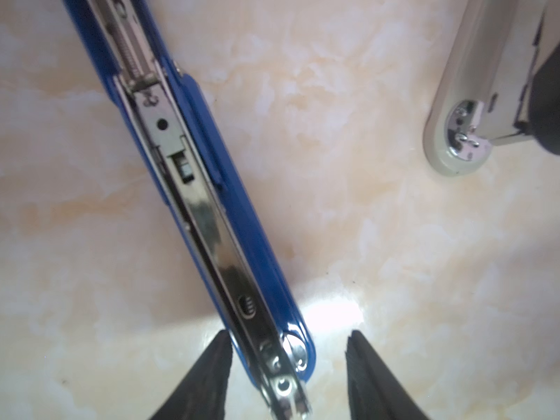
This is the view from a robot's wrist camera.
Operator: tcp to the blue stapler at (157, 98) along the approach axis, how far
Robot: approximately 3 centimetres
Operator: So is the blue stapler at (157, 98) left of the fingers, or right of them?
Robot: left
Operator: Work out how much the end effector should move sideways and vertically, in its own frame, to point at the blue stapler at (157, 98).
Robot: left: 4 centimetres, then up: 8 centimetres
